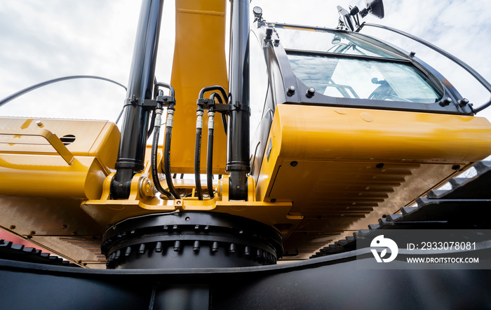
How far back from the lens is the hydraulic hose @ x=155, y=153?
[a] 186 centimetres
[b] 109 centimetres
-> a
